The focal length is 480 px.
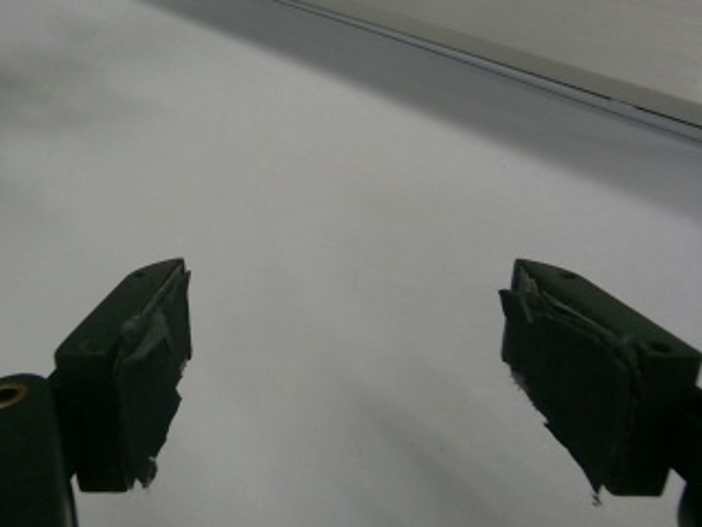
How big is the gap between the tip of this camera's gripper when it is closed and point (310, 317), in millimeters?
71

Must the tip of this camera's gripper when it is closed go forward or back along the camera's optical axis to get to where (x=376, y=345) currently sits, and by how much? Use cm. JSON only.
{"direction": "forward", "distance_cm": 6.0}

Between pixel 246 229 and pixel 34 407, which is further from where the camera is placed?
pixel 246 229

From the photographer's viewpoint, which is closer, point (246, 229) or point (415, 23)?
point (246, 229)

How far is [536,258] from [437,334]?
0.050 metres

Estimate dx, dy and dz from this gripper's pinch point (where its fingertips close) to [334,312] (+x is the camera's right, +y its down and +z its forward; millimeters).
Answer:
(-5, 12, 68)

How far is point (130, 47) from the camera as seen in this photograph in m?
0.301

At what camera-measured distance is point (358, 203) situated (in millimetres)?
211

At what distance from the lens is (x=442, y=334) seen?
17.3 cm

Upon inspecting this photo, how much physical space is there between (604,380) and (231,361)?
0.129 m

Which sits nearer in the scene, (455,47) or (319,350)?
(319,350)

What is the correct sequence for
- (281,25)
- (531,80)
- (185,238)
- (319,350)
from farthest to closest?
1. (281,25)
2. (531,80)
3. (185,238)
4. (319,350)

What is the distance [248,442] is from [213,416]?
1.6 cm

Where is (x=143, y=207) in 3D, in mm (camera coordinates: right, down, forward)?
(-99, -27, 219)

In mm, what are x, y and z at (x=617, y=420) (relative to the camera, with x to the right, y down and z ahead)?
(38, 23, 73)

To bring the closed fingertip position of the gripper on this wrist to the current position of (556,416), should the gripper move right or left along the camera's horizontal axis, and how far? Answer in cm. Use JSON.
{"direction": "right", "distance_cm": 3.7}

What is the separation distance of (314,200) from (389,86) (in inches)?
3.38

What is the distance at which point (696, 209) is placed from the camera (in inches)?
7.68

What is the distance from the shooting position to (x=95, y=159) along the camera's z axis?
0.241 metres

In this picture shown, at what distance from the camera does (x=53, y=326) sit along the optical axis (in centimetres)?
18.4

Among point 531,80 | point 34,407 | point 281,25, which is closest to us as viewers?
point 34,407

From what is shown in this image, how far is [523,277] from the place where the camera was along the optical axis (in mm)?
96

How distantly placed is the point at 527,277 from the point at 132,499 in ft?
0.450

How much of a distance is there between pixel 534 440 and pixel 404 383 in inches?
1.66

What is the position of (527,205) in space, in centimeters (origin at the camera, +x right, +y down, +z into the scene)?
(7.2, -2.4, 20.3)

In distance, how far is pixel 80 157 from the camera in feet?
0.797

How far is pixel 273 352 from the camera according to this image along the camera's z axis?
173 mm
